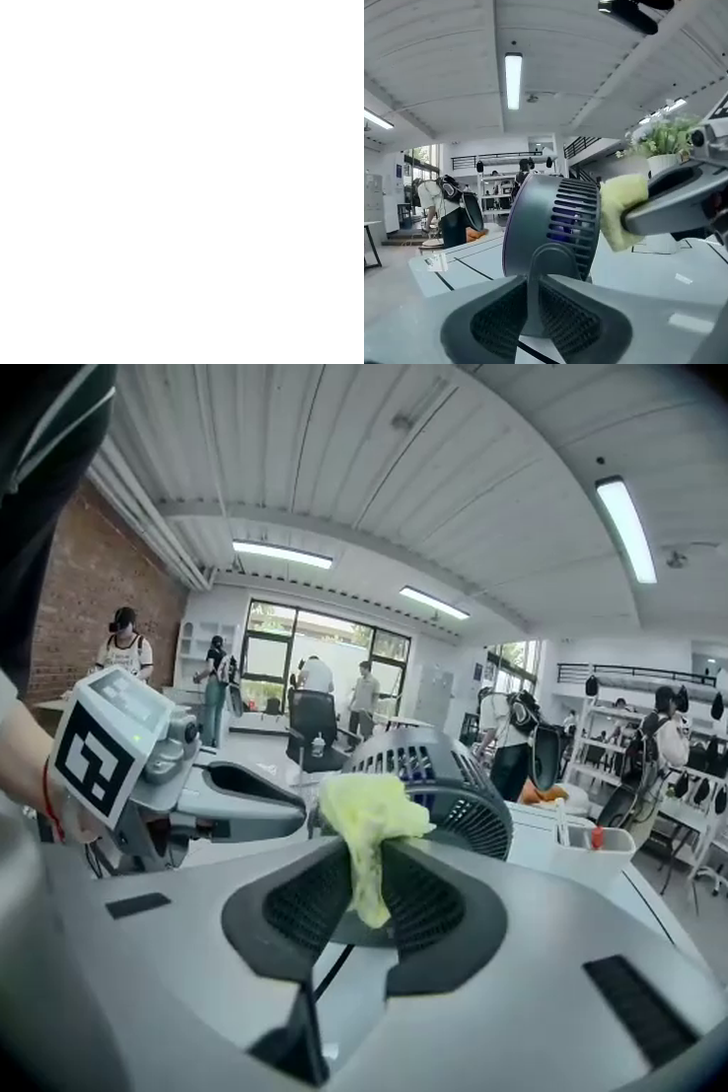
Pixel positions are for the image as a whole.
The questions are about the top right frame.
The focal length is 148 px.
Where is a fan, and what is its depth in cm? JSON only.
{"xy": [553, 226], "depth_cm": 13.1}
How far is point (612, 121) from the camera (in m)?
3.50
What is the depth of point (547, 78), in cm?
207.6
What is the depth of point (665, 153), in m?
0.28
